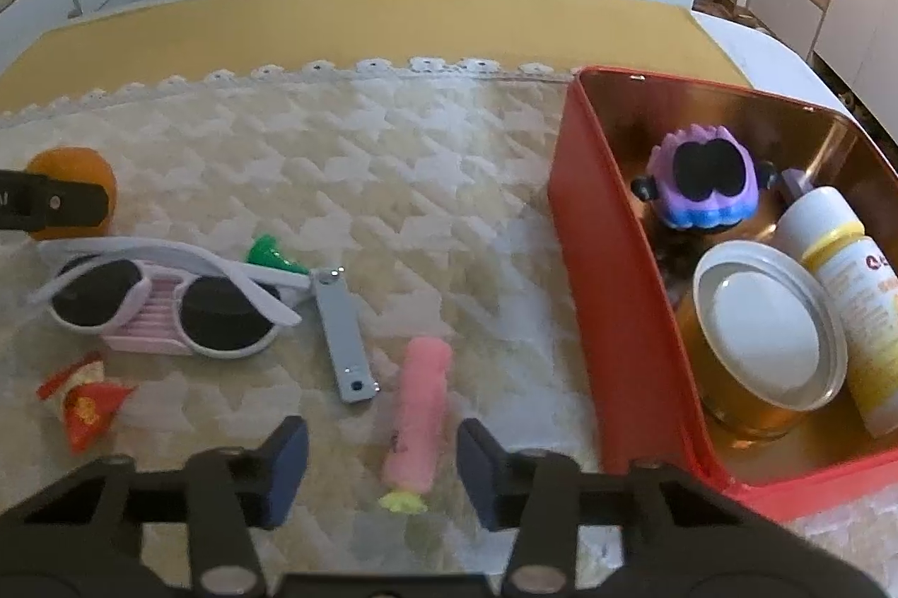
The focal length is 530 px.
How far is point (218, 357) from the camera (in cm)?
19.2
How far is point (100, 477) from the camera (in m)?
0.078
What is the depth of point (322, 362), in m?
0.195
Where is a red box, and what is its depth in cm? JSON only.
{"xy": [631, 319], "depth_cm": 14.7}
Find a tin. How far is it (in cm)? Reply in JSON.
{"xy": [764, 333], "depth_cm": 15.9}
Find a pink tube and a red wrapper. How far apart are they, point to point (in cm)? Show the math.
Pink tube: pixel (418, 414), depth: about 16.6 cm
Red wrapper: pixel (83, 401), depth: about 16.4 cm
Offset across the image: about 11.8 cm
Depth offset = 16.6 - 16.4 = 0.2 cm
Total distance = sqrt(offset across the image^2 + depth offset^2) = sqrt(11.8^2 + 0.2^2) = 11.8 cm
